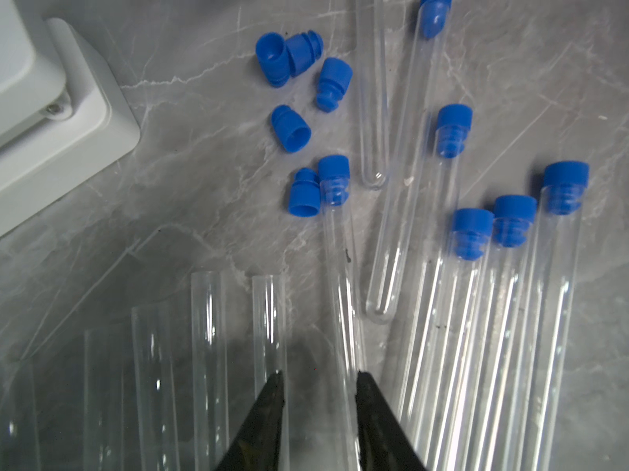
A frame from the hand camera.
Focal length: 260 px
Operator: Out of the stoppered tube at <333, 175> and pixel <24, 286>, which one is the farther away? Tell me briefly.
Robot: Looks like pixel <24, 286>.
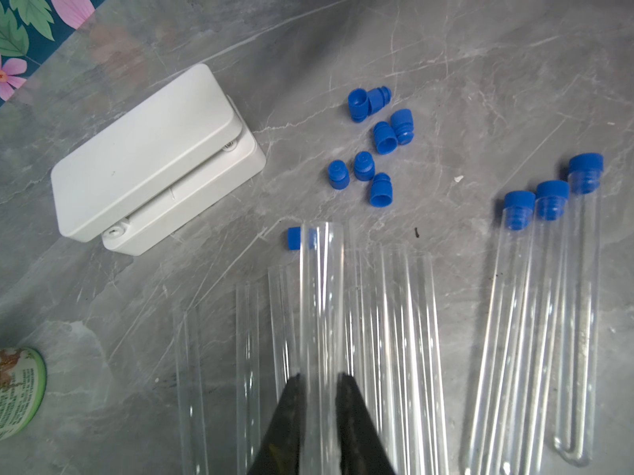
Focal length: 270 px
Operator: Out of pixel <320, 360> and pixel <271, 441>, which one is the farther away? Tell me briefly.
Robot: Looks like pixel <320, 360>.
